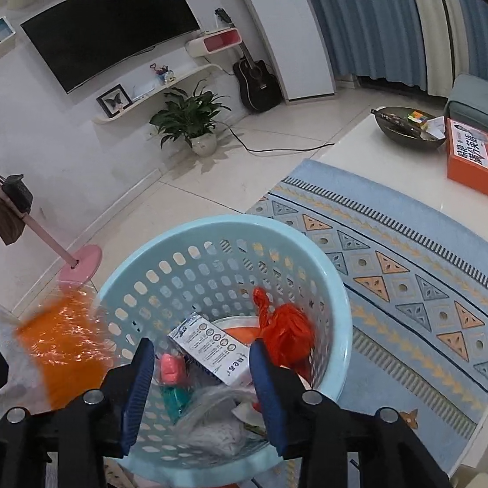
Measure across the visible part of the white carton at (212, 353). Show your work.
True size ≈ 5.3 cm
Opposite edges: (203, 367), (227, 333)
Size in pixels = √((227 − 203)² + (367 − 333)²) = 42 px
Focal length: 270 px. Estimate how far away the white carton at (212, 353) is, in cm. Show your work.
Distance from the camera = focal length × true size / size in pixels = 270 × 5.3 / 42 = 34.1 cm
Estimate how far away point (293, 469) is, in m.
0.304
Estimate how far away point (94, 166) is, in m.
1.479
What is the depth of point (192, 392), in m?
0.335
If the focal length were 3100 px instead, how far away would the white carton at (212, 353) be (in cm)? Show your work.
Distance from the camera = focal length × true size / size in pixels = 3100 × 5.3 / 42 = 391.2 cm
